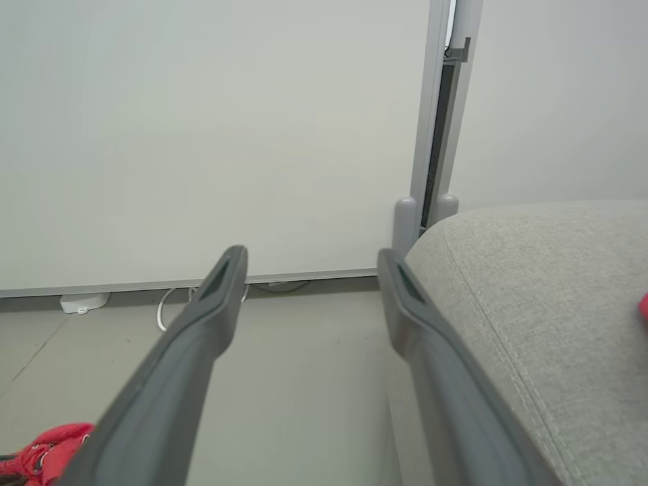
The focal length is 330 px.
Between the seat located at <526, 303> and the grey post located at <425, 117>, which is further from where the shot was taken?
grey post
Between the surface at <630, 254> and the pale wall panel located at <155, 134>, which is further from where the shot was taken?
pale wall panel located at <155, 134>
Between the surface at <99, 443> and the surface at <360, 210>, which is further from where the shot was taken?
surface at <360, 210>
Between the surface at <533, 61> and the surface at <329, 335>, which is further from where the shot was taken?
surface at <329, 335>
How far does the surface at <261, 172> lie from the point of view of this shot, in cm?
58.5
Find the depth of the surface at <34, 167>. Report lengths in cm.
55.0
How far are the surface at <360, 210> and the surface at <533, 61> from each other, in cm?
36.6
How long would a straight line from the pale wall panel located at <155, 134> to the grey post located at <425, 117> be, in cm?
45.2
